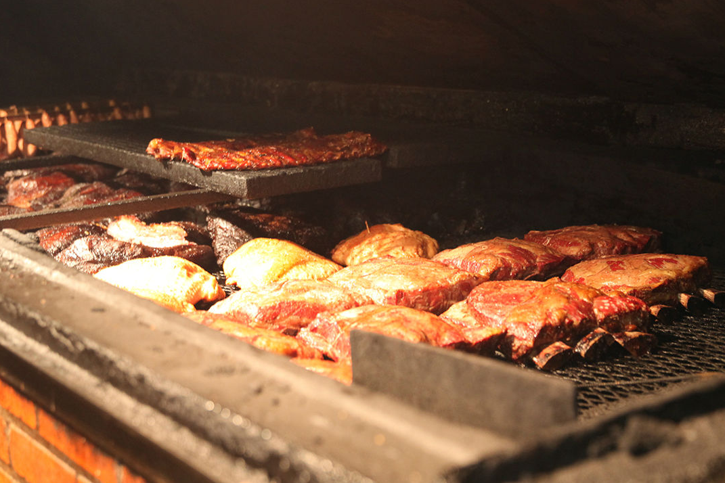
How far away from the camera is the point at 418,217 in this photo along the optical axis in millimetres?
4527

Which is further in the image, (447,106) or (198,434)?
(447,106)

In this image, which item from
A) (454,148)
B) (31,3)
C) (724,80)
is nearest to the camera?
(724,80)

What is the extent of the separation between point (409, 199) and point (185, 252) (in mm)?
1512

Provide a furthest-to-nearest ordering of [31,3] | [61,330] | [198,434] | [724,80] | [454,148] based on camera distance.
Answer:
[31,3]
[454,148]
[724,80]
[61,330]
[198,434]

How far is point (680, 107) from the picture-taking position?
12.0ft

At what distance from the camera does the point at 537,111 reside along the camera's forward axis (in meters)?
4.20

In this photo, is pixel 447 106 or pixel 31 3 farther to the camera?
pixel 31 3

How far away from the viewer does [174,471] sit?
4.57ft

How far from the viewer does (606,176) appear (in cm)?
392

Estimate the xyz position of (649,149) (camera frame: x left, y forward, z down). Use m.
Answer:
(-1.46, 3.83, -0.47)

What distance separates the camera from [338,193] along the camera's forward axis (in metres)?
4.59

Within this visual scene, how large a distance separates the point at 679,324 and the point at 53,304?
2270mm

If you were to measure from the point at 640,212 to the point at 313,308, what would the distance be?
192 centimetres

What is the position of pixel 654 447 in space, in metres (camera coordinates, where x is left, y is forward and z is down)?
(-0.48, 1.24, 0.34)

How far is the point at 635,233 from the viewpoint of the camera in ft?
11.6

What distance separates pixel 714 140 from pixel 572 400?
281 centimetres

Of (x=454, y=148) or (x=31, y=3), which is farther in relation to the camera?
(x=31, y=3)

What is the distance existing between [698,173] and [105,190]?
10.9ft

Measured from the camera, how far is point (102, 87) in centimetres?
773

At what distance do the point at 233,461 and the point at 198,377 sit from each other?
0.21m

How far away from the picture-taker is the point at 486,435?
3.90 ft

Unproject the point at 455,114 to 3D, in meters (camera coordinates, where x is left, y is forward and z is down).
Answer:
(-0.57, 4.62, -0.78)
